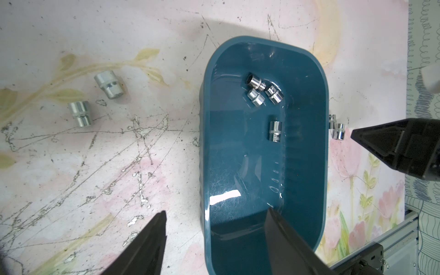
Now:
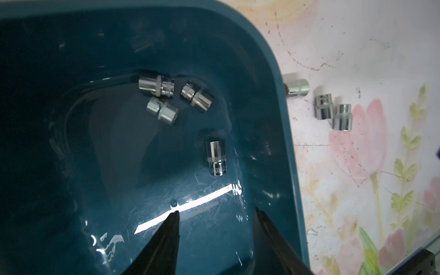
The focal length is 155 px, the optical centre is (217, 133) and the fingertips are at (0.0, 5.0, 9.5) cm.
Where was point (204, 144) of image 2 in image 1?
[270, 122]
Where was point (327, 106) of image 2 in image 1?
[332, 121]
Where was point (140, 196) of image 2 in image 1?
[230, 143]
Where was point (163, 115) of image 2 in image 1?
[257, 100]
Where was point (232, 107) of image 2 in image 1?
[288, 106]
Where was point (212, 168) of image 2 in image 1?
[272, 136]
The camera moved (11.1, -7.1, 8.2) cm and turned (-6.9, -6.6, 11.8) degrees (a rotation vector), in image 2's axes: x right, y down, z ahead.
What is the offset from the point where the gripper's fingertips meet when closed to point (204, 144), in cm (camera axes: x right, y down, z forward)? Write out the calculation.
In image 1: (270, 122)
Lens distortion: small
Without the rotation = (270, 122) rotated by (6.9, 6.6, -11.8) degrees = (286, 89)
Parallax in x = 286 − 204 = 82 px
Pixels from centre = 286 − 217 = 69 px
Depth = (focal length × move right − pixels from centre × move ahead) / parallax = (155 × 11.1 − 69 × 8.2) / 82 = (1720.5 − 565.8) / 82 = 1154.7 / 82 = 14.1 cm
Right of the camera = (x − centre x) × depth / focal length = (204 − 217) × 14.1 / 155 = -1.2 cm
Down from the camera = (y − centre y) × depth / focal length = (144 − 133) × 14.1 / 155 = 1.0 cm
Offset = (right, down, depth) − fingertips = (-1.2, 1.0, 14.1) − (0.0, 5.0, 9.5) = (-1.2, -4.0, 4.6) cm
Would closing now pinch that exact spot? no
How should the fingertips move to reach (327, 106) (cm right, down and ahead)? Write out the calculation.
In image 1: (332, 121)
Lens distortion: small
Without the rotation = (332, 121) rotated by (6.9, 6.6, -11.8) degrees = (358, 71)
Parallax in y = 71 − 106 = -35 px
Pixels from centre = 71 − 133 = -62 px
Depth = (focal length × move down − pixels from centre × move ahead) / parallax = (155 × (-7.1) − (-62) × 8.2) / (-35) = (-1100.5 − (-508.4)) / (-35) = -592.1 / (-35) = 16.9 cm
Right of the camera ≈ 12.1 cm
Down from the camera ≈ -2.8 cm
Offset = (right, down, depth) − fingertips = (12.1, -2.8, 16.9) − (0.0, 5.0, 9.5) = (12.1, -7.8, 7.4) cm
Would closing now pinch that exact spot? no
